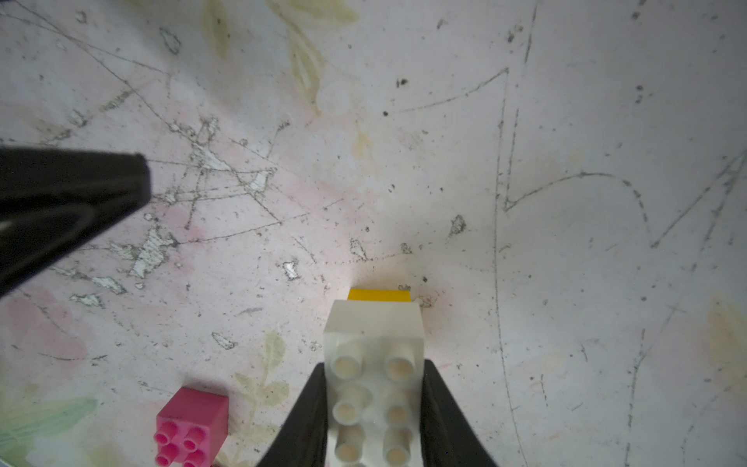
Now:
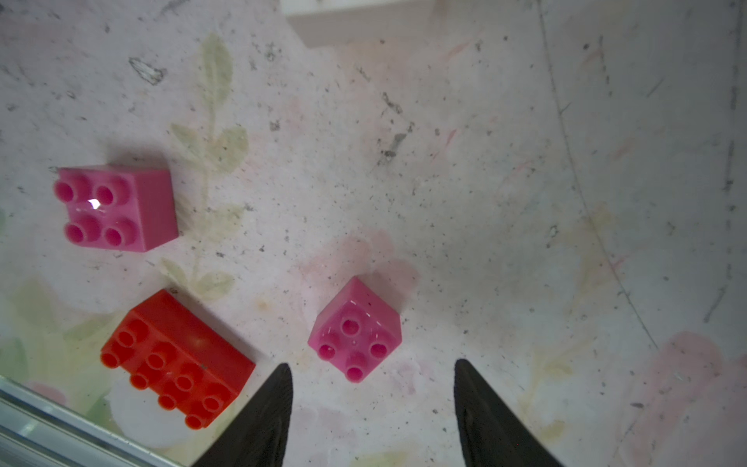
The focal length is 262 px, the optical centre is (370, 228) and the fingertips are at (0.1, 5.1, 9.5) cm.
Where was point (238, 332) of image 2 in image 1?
out of view
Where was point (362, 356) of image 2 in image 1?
out of view
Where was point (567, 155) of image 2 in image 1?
[515, 433]
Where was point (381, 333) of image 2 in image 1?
out of view
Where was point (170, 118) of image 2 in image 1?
[235, 369]
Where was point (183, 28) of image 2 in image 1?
[254, 323]
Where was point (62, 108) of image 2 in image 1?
[156, 351]
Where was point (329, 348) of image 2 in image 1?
out of view
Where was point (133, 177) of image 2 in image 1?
[208, 427]
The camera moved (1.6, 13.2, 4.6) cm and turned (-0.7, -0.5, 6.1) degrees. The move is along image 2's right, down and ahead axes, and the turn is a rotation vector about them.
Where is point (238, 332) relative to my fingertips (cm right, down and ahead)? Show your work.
Match in image 1: out of view, so can't triangulate
Estimated depth ≈ 14.4 cm
Right of the camera ≈ -7.2 cm
Down from the camera ≈ 5.3 cm
From the fingertips = (right, down, depth) - fingertips = (-7.2, 5.3, 14.4) - (0.1, 5.1, 9.5) = (-7.3, 0.2, 4.9) cm
Would the fingertips close on that exact spot? no
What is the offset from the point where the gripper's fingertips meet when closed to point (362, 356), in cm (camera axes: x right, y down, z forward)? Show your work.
Match in image 1: out of view, so can't triangulate
Estimated depth ≈ 12.0 cm
Right of the camera ≈ -0.3 cm
Down from the camera ≈ 5.4 cm
From the fingertips = (right, down, depth) - fingertips = (-0.3, 5.4, 12.0) - (0.1, 5.1, 9.5) = (-0.4, 0.3, 2.5) cm
Would the fingertips close on that exact spot? no
